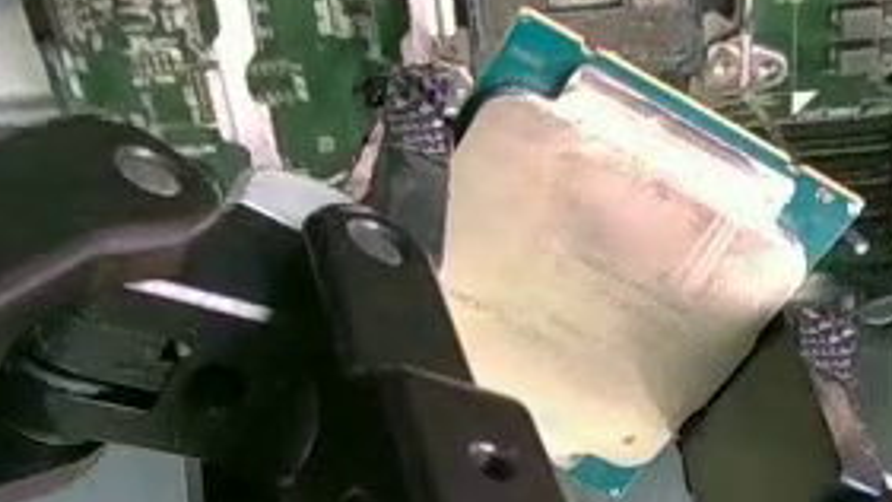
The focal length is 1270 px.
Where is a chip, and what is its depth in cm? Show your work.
Position in the image: (604, 246)
Edges: (447, 169), (747, 355)
Size in the image = √((747 − 447)² + (355 − 169)²) = 353 px
Physical size ≈ 4.2 cm
Distance from the camera = focal length × physical size ÷ size in the image = 1270 × 4.2 ÷ 353 = 15.1 cm
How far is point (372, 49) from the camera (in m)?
0.328
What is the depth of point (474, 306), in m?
0.149
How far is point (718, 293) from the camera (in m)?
0.146
